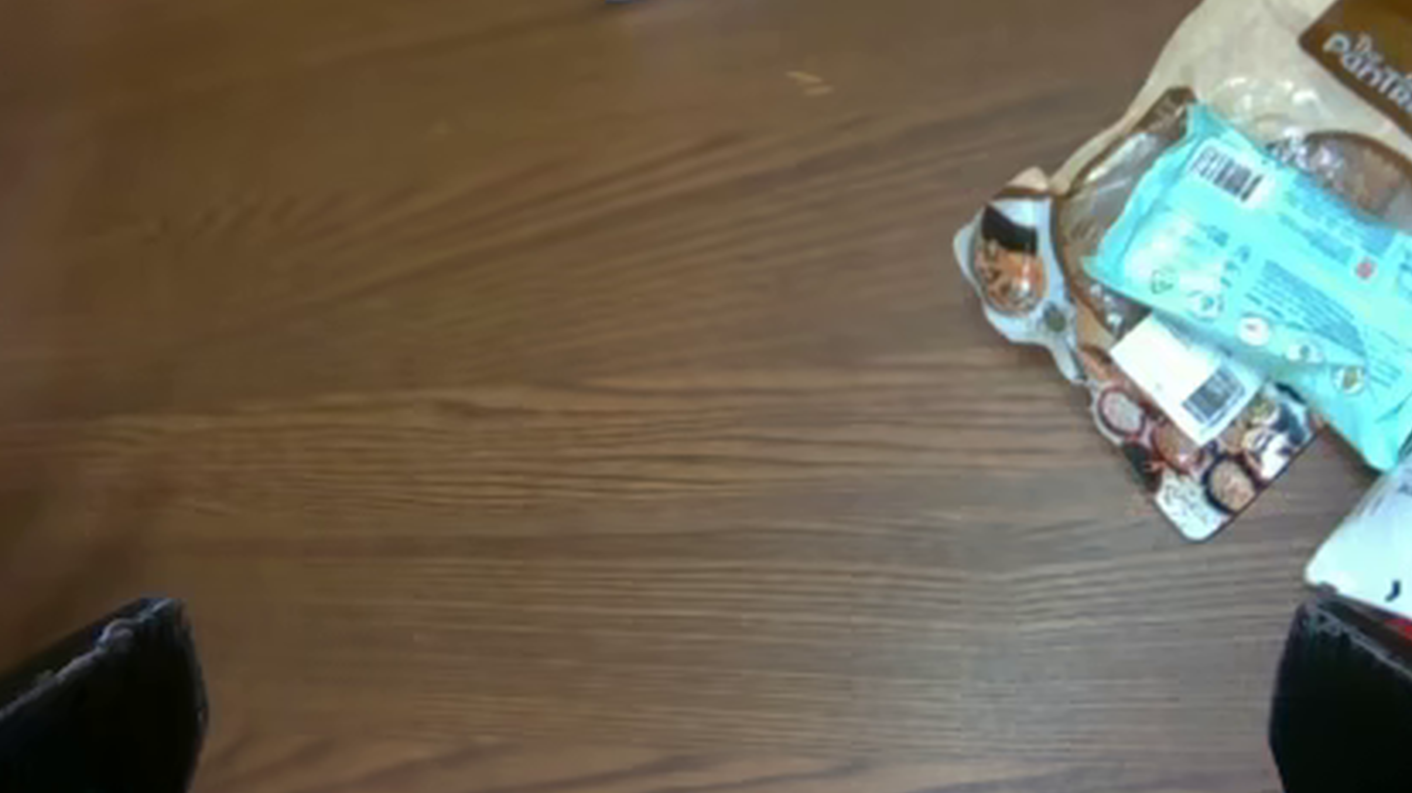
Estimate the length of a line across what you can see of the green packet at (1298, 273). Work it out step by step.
Actual size: about 6.7 cm
Edge pixels: (1243, 358), (1345, 204)
Size in pixels = sqrt((1345 - 1243)^2 + (358 - 204)^2) = 185 px
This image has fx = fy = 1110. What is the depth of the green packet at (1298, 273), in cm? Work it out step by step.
Distance = focal length * actual size / size in pixels = 1110 * 6.7 / 185 = 40.2 cm
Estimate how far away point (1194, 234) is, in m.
0.412
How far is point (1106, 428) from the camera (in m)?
0.433
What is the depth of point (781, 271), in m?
0.518
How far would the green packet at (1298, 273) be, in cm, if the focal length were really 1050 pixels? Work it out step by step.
Distance = focal length * actual size / size in pixels = 1050 * 6.7 / 185 = 38.0 cm
